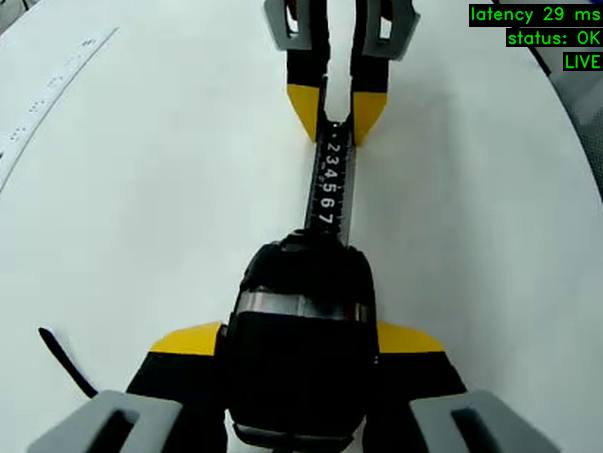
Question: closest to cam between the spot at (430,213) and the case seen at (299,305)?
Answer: the case seen at (299,305)

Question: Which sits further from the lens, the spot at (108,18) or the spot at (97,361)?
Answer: the spot at (108,18)

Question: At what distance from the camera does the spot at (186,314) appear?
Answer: 0.162m

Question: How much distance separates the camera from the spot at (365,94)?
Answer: 0.173m

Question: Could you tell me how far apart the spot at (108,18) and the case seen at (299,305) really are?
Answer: 0.521m

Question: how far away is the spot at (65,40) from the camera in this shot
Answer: 0.317m

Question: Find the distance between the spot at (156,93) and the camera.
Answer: 0.240m

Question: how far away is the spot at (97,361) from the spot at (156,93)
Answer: 0.225m

